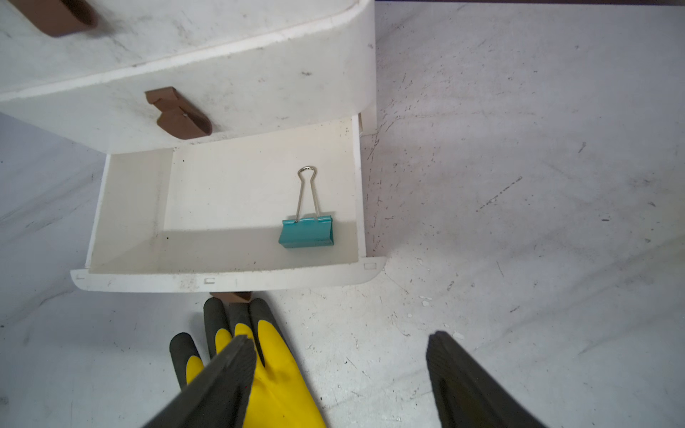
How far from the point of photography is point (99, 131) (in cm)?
19.0

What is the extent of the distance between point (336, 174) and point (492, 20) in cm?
24.6

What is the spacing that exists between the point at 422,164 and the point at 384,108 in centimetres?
7.6

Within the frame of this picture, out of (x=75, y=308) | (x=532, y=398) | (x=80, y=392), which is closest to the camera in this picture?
(x=532, y=398)

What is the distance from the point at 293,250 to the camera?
0.845 feet

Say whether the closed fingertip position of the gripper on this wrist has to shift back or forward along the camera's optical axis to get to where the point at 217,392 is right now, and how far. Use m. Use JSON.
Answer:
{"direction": "back", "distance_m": 0.025}

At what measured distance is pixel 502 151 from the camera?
24.5cm

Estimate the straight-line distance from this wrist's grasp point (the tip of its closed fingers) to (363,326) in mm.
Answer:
150

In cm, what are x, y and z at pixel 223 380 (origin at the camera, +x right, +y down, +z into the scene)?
(-3.5, 4.9, 7.3)

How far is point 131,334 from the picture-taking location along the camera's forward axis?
26.9cm

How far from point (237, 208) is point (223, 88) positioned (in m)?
0.144

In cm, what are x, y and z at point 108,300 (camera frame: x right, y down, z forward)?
(-27.1, 10.1, 28.4)

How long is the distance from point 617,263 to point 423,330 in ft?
0.577

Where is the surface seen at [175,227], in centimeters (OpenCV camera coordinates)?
(-18.8, 2.1, 28.0)

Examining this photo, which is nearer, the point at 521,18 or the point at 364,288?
the point at 364,288

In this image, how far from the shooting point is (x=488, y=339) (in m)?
0.213

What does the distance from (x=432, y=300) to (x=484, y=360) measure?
0.060m

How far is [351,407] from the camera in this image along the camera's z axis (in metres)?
0.219

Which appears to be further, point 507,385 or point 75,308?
point 75,308

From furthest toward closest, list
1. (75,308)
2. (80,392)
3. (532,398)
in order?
(75,308)
(80,392)
(532,398)

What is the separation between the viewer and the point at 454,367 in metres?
0.074

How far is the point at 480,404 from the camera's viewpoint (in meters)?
0.062

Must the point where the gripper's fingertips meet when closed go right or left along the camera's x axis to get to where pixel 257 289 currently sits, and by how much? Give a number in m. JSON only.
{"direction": "left", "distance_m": 0.060}

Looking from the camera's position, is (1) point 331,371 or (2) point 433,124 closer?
(1) point 331,371

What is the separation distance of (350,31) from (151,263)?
0.947 ft

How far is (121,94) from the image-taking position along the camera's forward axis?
0.153m

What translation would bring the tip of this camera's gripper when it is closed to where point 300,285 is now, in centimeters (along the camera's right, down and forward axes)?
(-2.8, 0.1, 8.0)
